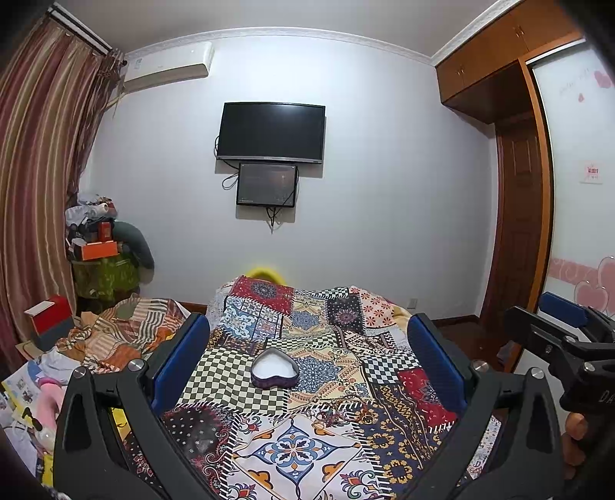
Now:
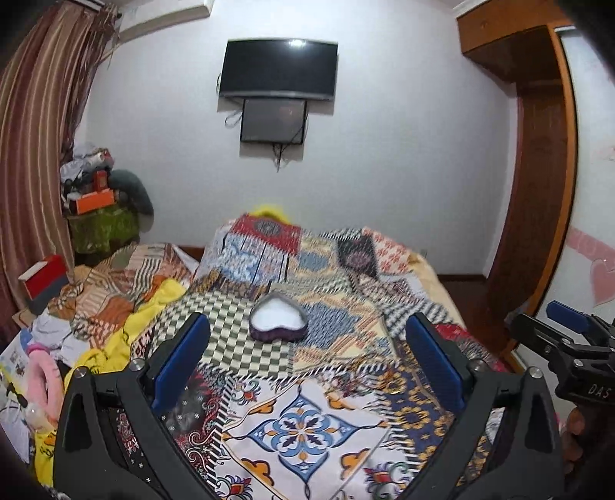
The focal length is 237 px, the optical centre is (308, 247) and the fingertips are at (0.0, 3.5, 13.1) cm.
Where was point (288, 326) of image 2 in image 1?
[282, 375]
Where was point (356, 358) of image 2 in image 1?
[337, 399]
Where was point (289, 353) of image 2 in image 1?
[284, 396]
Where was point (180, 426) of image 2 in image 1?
[198, 449]
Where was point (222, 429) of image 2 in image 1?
[232, 450]
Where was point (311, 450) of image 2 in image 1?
[301, 462]
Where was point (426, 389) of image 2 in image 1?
[395, 420]
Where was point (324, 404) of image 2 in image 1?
[311, 432]
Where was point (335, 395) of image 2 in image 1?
[320, 425]
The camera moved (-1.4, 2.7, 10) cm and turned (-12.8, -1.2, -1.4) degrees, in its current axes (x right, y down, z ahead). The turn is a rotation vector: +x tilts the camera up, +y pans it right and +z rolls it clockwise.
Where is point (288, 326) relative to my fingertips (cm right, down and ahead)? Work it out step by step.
Match in image 1: (282, 375)
Lens distortion: too large to triangulate
Depth ≈ 37.8 cm
Right of the camera ≈ -3.3 cm
Down from the camera ≈ 13.1 cm
From the fingertips = (right, down, depth) - fingertips = (-3.3, 13.1, 37.8) - (0.0, 3.5, 13.1) = (-3.3, 9.6, 24.7) cm
Between the fingers? no
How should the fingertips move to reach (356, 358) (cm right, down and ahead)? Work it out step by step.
Match in image 1: (337, 399)
Lens distortion: too large to triangulate
Depth ≈ 31.4 cm
Right of the camera ≈ 7.1 cm
Down from the camera ≈ 16.1 cm
From the fingertips = (right, down, depth) - fingertips = (7.1, 16.1, 31.4) - (0.0, 3.5, 13.1) = (7.1, 12.6, 18.3) cm
Between the fingers? no
